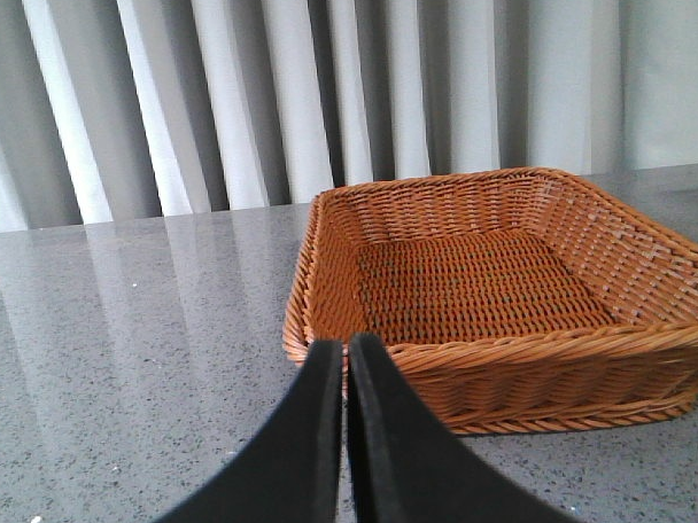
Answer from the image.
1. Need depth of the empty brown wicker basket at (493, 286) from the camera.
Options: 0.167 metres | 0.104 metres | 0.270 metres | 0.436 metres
0.436 metres
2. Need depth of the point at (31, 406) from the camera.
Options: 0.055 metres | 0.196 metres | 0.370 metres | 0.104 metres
0.370 metres
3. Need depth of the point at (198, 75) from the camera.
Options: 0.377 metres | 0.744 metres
0.744 metres
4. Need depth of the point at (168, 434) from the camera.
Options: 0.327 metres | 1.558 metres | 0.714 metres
0.327 metres
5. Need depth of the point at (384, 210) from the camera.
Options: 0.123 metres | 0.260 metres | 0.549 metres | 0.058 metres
0.549 metres
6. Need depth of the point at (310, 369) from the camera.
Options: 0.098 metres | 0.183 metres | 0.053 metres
0.098 metres
